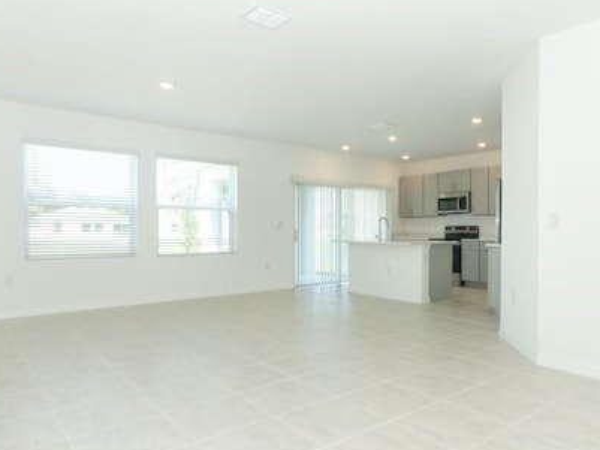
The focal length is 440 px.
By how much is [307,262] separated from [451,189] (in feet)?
10.7

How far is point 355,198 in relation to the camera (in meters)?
9.24

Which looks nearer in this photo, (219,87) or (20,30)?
(20,30)

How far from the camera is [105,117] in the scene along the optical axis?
246 inches

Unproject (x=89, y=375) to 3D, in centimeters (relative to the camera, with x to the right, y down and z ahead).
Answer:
(-155, 113, 340)

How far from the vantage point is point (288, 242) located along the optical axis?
8.07 metres

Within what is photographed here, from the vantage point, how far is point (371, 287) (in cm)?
713

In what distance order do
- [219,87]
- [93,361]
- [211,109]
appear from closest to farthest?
[93,361], [219,87], [211,109]

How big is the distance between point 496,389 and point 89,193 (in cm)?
554

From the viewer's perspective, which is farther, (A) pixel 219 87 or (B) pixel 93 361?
(A) pixel 219 87

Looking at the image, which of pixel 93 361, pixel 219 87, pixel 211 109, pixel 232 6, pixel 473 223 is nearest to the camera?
pixel 232 6

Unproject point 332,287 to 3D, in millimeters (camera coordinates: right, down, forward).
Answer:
(647, 1174, 8114)

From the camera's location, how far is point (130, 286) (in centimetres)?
647

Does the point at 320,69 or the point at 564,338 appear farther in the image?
the point at 320,69

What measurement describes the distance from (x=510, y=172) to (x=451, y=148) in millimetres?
4257

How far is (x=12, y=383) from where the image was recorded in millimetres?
3294

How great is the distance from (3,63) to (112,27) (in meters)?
1.58

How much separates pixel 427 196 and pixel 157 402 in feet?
24.6

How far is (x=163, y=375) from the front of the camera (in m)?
3.35

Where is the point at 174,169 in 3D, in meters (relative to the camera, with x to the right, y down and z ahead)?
(-1.90, -0.85, 6.93)

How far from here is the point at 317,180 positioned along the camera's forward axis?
842 centimetres

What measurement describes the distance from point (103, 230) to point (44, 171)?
1.03 meters

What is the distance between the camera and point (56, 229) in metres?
5.95
